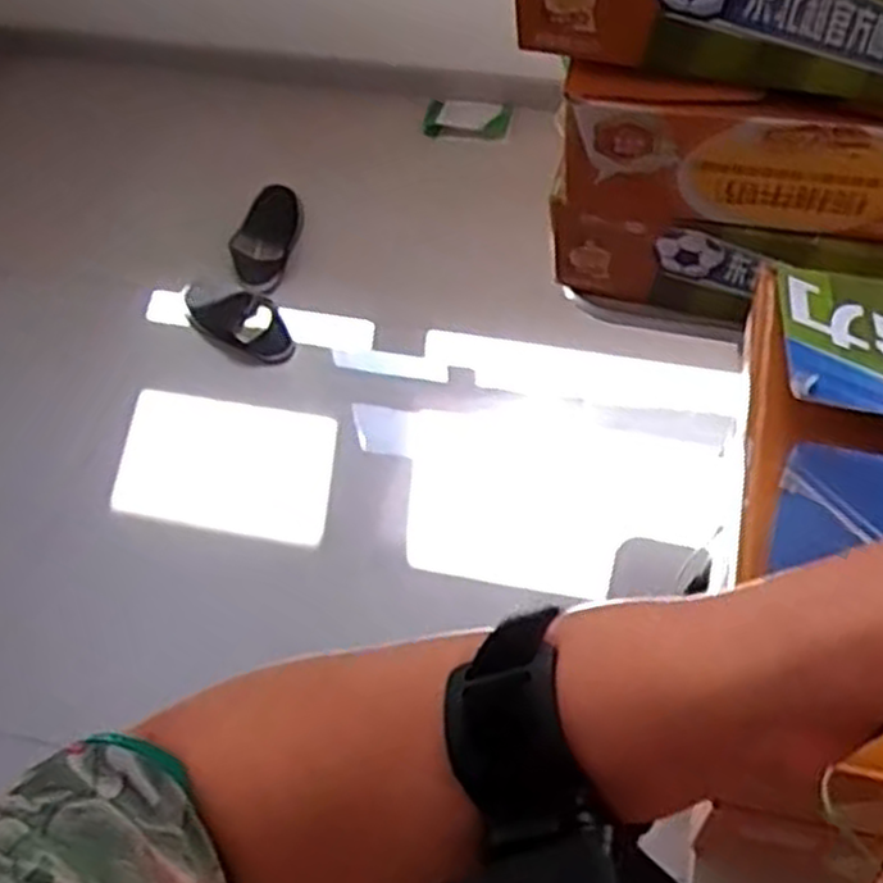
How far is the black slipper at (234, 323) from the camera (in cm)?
177.0
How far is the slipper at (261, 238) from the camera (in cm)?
185.1
